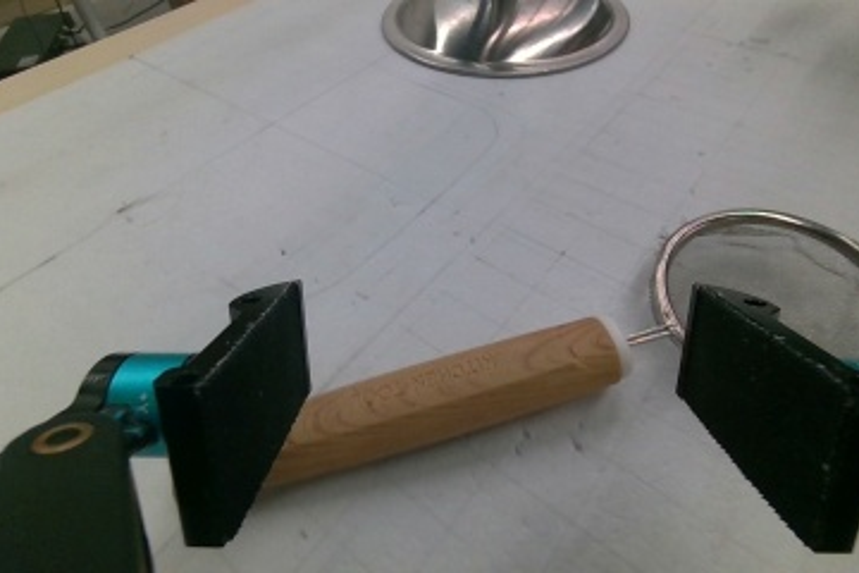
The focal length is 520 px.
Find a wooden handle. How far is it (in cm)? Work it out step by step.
Pixel: (456, 395)
Endpoints: (426, 364), (448, 437)
Size in pixels = √((448 - 426)² + (437 - 364)²) = 76 px
True size ≈ 2.0 cm
Depth = focal length · true size / size in pixels = 520 · 2.0 / 76 = 13.7 cm
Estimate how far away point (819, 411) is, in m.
0.067
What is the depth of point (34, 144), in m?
0.251
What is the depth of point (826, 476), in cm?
6.5
